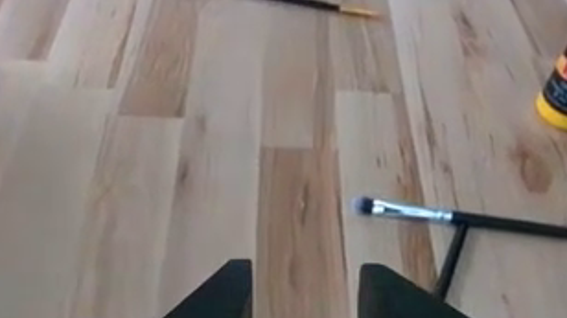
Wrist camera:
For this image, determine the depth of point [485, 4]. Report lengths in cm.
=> Approximately 44 cm
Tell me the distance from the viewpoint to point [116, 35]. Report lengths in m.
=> Approximately 0.39 m
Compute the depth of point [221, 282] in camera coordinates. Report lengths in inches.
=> Approximately 4 in
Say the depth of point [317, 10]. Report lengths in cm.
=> Approximately 42 cm
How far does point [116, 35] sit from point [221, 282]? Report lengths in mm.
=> Approximately 328 mm
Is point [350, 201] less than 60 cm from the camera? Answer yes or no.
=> Yes
